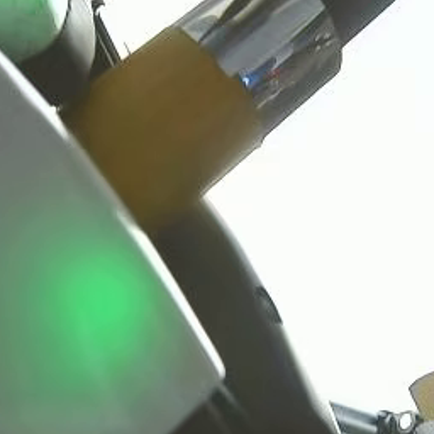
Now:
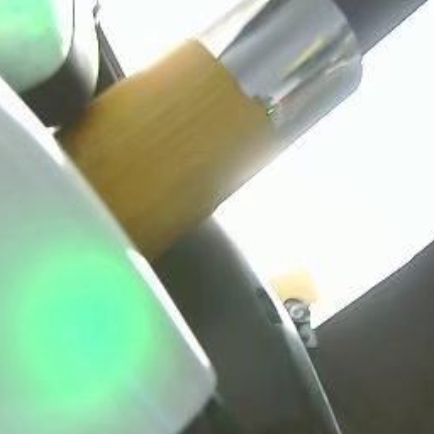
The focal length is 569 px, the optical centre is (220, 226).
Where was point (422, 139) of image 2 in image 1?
out of view
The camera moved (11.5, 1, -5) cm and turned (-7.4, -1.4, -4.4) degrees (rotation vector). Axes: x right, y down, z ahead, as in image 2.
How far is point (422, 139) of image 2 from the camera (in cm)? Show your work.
Same point in image 1: out of view, so can't triangulate
Depth by eye ≈ 60.1 cm
